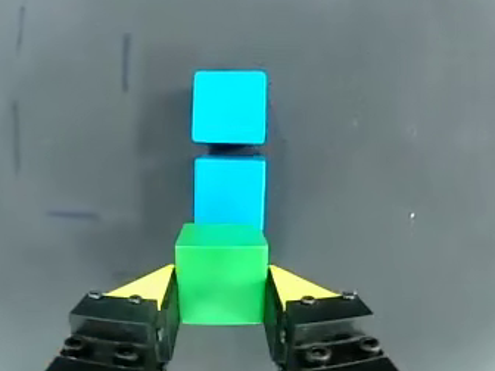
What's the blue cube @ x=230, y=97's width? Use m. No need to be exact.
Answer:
About 0.03 m
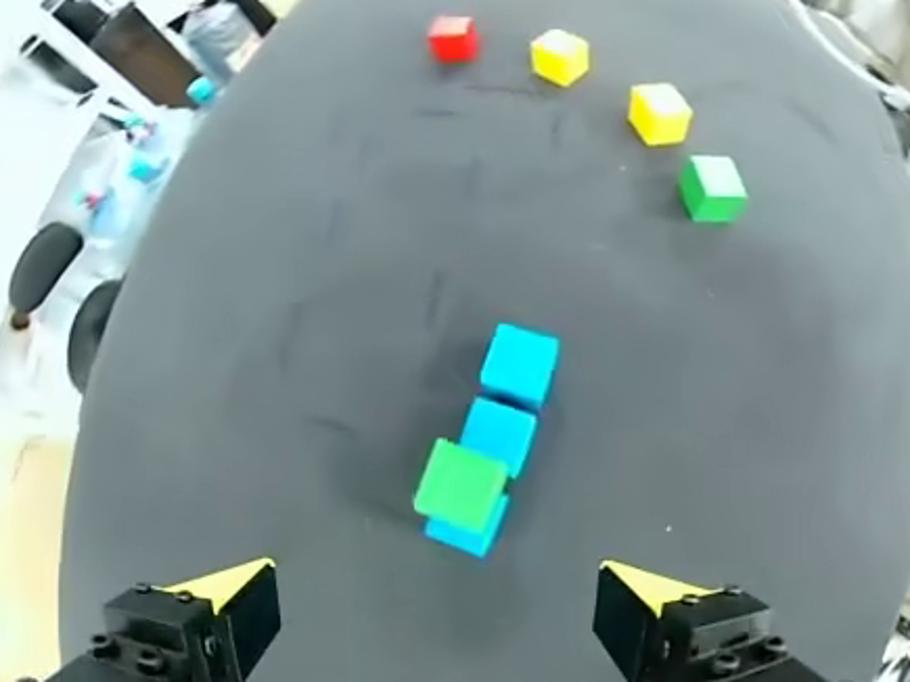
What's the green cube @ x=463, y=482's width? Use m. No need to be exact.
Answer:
About 0.03 m
